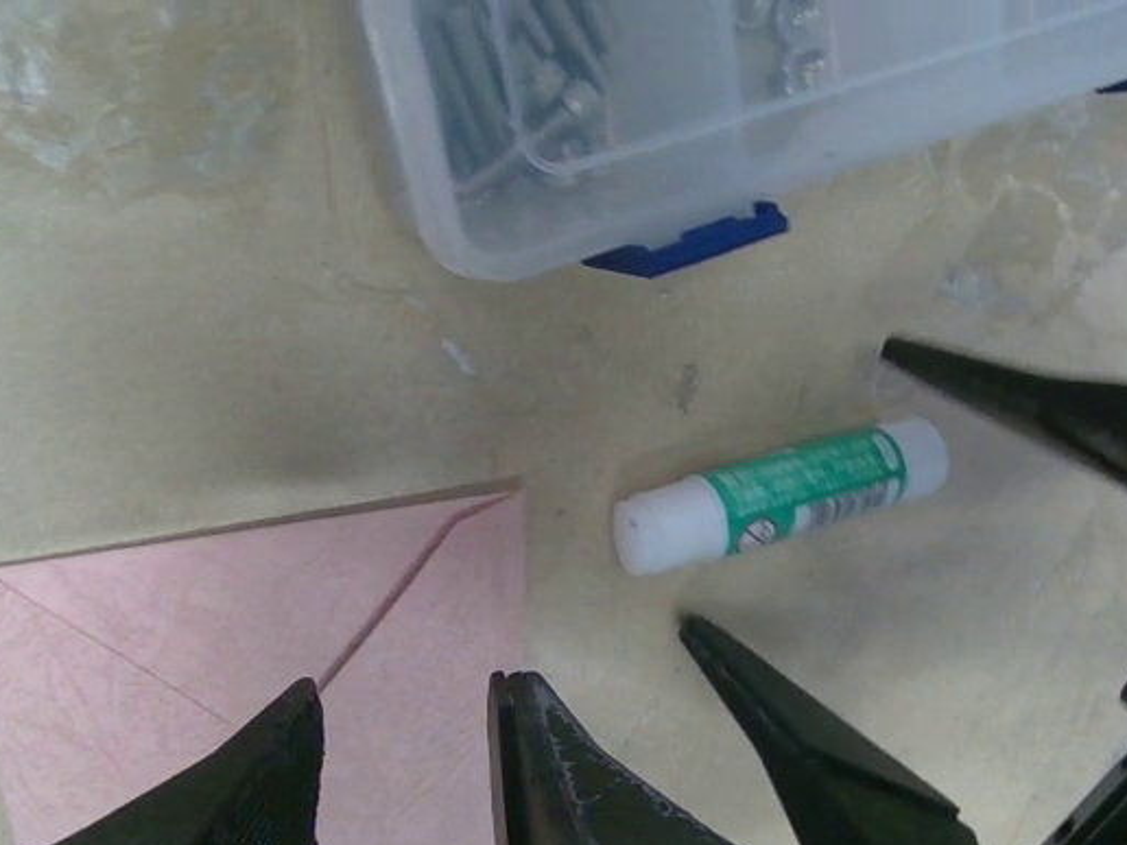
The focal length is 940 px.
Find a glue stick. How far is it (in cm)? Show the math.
Position in the image: (730, 512)
Opposite edges: (768, 454), (792, 536)
Apparent size = √((792 - 768)² + (536 - 454)²) = 85 px
Physical size ≈ 1.9 cm
Depth = focal length × physical size / apparent size = 940 × 1.9 / 85 = 21.0 cm
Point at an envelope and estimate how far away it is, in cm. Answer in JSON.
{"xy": [145, 643], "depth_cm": 18.1}
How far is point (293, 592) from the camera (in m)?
0.187
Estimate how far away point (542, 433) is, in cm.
19.5
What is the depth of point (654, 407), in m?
0.203
